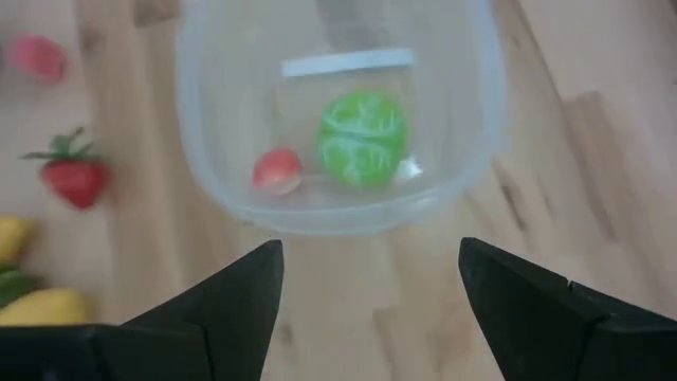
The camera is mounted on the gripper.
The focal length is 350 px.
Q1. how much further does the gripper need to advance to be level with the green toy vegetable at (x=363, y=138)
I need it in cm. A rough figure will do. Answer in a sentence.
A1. Counting only the direction the gripper points, the green toy vegetable at (x=363, y=138) is ahead of the jaw tips by 7cm.

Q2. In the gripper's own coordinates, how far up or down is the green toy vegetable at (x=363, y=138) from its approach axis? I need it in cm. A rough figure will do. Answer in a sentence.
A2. The TCP, moving up or down in the end effector's frame to center on the green toy vegetable at (x=363, y=138), needs to go 2cm up.

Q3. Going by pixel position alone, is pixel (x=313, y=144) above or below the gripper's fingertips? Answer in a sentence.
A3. In the shot, pixel (x=313, y=144) is above the gripper's fingertips.

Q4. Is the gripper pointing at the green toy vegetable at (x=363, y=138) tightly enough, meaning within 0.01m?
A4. No

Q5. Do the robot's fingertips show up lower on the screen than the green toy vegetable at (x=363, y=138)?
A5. Yes.

